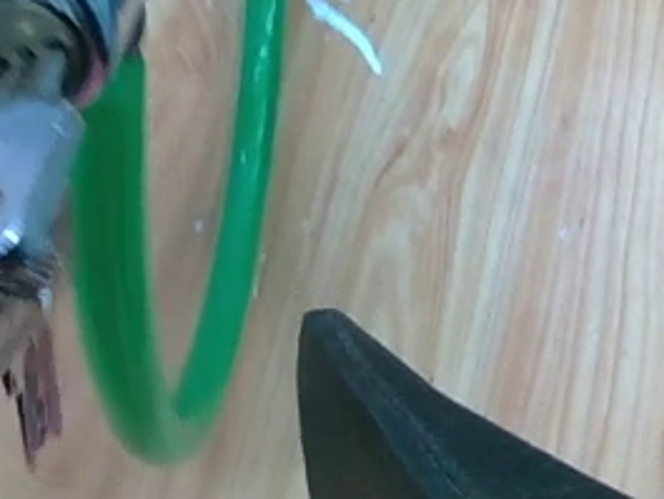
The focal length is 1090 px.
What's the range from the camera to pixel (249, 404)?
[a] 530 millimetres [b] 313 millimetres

b

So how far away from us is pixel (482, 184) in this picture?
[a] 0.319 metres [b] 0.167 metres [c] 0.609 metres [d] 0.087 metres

a

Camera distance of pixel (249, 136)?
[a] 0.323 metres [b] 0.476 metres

a

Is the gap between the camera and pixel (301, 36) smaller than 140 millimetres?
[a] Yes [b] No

b

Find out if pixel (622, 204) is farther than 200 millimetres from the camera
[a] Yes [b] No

a

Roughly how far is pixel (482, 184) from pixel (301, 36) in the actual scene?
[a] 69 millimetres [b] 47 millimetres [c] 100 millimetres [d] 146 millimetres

a

